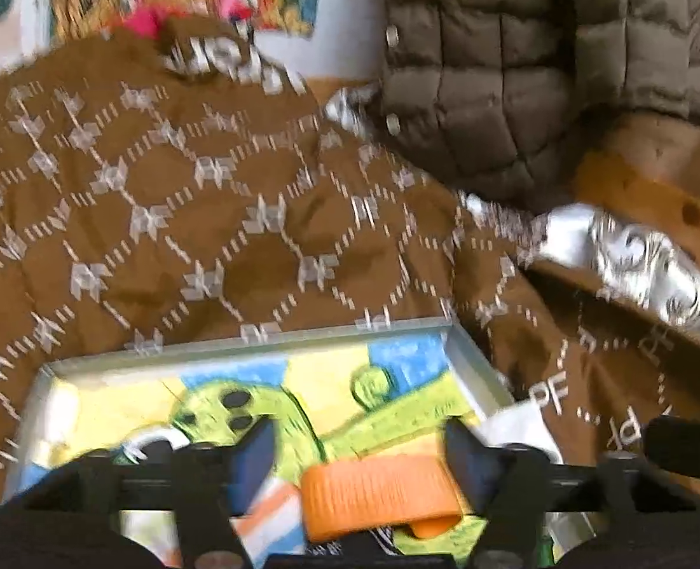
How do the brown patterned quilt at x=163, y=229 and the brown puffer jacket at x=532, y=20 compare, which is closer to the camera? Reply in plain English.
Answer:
Between the brown patterned quilt at x=163, y=229 and the brown puffer jacket at x=532, y=20, the one that comes first in depth is the brown patterned quilt.
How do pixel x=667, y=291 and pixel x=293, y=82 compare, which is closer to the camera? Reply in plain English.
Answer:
Between pixel x=667, y=291 and pixel x=293, y=82, the one that comes first in depth is pixel x=667, y=291.
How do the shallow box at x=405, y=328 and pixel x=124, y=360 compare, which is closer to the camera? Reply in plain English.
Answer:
Between the shallow box at x=405, y=328 and pixel x=124, y=360, the one that comes first in depth is pixel x=124, y=360.
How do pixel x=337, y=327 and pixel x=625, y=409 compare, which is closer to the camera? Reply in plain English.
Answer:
Between pixel x=337, y=327 and pixel x=625, y=409, the one that comes first in depth is pixel x=625, y=409.
